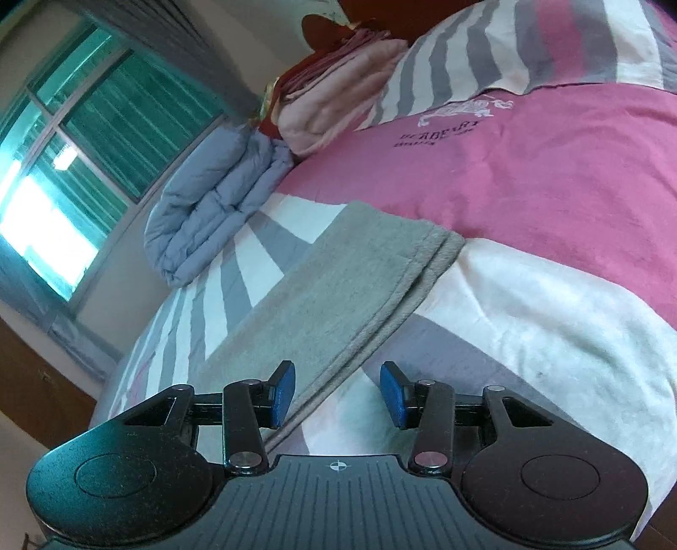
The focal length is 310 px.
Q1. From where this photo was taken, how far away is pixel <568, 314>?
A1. It's roughly 112 mm from the lens.

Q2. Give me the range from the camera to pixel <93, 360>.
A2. The camera is 1355 mm from pixel <93, 360>.

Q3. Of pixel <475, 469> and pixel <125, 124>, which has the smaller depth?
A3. Pixel <475, 469>.

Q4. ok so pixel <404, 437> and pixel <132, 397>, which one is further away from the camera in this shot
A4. Pixel <132, 397> is more distant.

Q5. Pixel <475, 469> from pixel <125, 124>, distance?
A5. Around 2334 mm.

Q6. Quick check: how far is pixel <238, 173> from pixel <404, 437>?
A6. Just about 835 mm.

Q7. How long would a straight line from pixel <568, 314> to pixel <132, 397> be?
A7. Roughly 784 mm in a straight line.

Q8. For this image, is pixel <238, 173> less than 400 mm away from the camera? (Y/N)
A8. N

